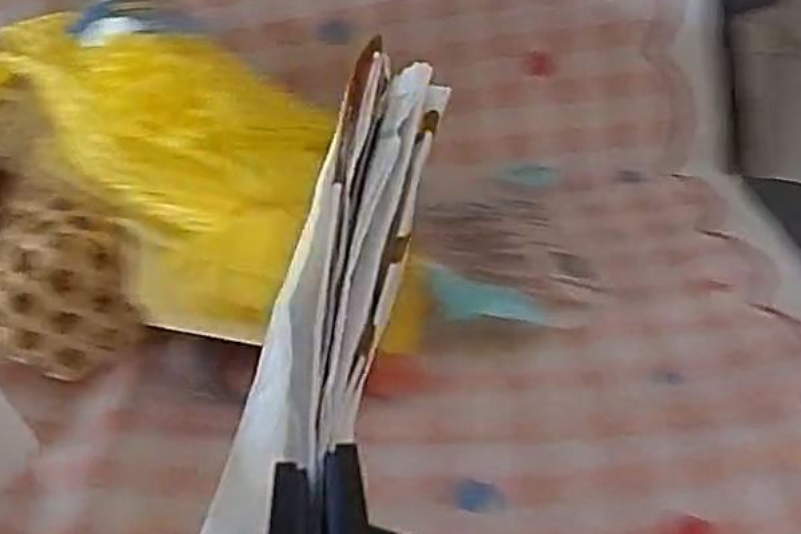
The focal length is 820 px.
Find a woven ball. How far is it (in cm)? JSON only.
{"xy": [63, 317], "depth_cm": 31.9}
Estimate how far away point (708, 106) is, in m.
0.432
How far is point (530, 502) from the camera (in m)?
0.256
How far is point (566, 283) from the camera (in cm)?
36.5
